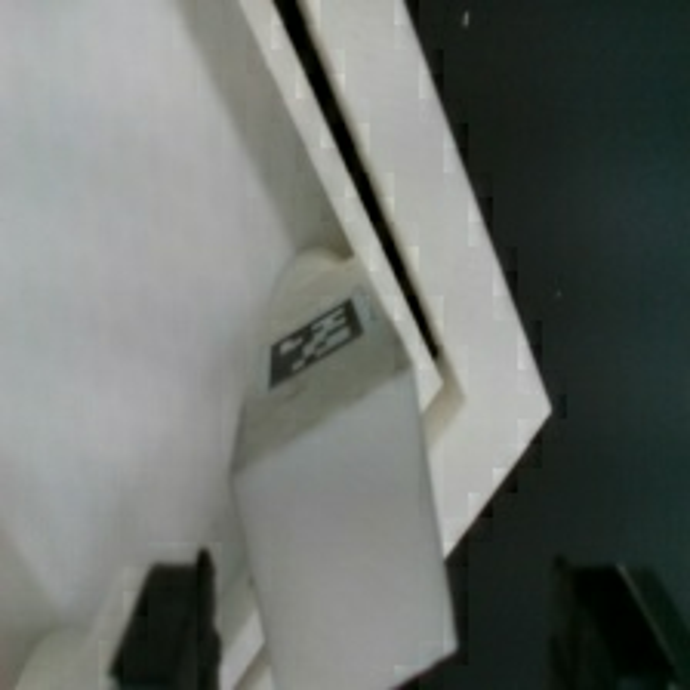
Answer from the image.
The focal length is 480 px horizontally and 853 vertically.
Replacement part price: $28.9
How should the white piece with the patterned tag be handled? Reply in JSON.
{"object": "white piece with patterned tag", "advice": "Grip its plain sides gently and keep the tag uncovered."}
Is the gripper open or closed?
The gripper is open.
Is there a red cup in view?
No, there isn't.
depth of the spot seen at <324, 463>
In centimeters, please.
7.9 cm.
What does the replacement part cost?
The replacement part costs $28.9.
